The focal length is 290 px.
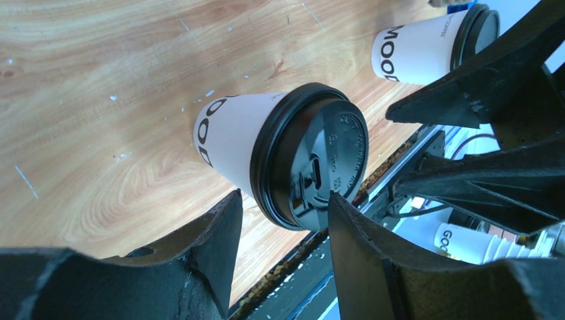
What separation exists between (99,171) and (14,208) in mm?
48

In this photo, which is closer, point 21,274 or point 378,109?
point 21,274

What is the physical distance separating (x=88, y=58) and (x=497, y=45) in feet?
0.813

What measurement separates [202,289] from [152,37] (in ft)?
0.610

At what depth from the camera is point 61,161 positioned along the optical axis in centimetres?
18.0

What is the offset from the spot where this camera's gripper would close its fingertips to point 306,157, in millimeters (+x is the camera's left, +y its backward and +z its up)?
(-11, -1, 20)

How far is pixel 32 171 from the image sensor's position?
17.2 centimetres

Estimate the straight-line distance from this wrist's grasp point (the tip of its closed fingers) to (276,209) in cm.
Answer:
1.0

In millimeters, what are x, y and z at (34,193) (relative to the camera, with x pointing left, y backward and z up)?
(156, -175, -19)

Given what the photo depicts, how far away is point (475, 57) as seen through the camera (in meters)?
0.176

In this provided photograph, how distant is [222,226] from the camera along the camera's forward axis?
9.9 centimetres

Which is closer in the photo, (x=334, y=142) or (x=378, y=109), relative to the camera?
(x=334, y=142)

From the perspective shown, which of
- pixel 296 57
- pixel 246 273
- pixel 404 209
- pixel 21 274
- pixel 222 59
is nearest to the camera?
pixel 21 274

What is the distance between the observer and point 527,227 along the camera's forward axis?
163 millimetres

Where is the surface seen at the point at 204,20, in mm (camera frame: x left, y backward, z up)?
(63, -219, 109)

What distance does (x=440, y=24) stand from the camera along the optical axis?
300 millimetres

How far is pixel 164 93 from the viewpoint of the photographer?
8.34 inches

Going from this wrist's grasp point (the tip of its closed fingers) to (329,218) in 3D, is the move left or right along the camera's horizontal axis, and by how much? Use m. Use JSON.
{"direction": "right", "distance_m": 0.021}

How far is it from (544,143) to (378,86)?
281 millimetres

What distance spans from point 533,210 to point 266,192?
0.143 meters

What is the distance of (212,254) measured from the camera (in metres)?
0.085

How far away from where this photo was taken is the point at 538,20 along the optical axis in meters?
0.153

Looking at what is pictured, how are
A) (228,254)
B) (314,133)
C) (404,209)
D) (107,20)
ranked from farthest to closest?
1. (404,209)
2. (107,20)
3. (314,133)
4. (228,254)

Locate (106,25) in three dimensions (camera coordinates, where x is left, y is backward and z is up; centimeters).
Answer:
(11.4, -17.9, 8.6)

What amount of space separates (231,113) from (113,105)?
3.17 inches

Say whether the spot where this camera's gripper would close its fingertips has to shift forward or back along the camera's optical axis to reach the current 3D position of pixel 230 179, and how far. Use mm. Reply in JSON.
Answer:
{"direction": "forward", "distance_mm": 41}

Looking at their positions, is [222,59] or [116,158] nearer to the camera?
[116,158]
